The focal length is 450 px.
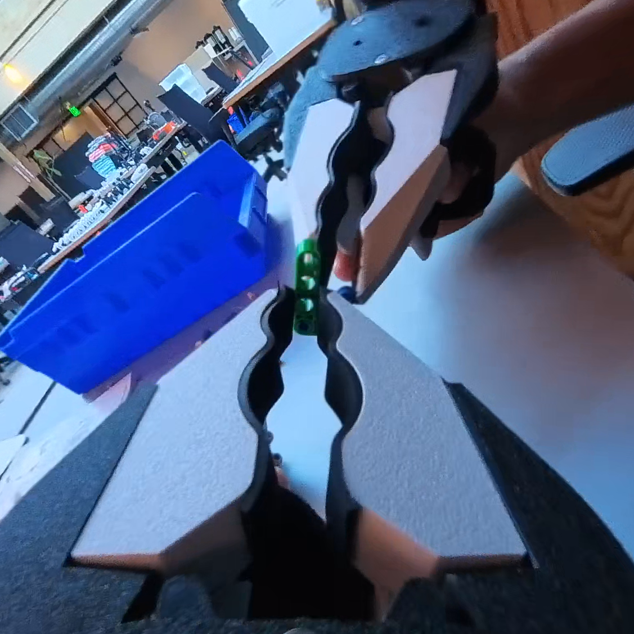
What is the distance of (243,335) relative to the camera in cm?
11.1

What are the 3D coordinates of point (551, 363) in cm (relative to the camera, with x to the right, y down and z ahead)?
(9.8, 2.1, 19.2)

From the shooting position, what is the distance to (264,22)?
368.7 centimetres

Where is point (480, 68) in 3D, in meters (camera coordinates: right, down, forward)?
(0.062, -0.094, 0.181)

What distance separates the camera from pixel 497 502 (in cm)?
7.1

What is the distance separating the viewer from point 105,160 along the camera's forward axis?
15.190 feet

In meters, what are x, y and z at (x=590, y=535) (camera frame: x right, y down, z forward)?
(0.040, 0.033, 0.066)

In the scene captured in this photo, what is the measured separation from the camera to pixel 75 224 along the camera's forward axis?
357.8cm

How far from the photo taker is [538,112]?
0.910 feet

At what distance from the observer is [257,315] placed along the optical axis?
11.9 centimetres

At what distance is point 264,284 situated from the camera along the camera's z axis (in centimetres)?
43.5

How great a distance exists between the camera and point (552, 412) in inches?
6.90
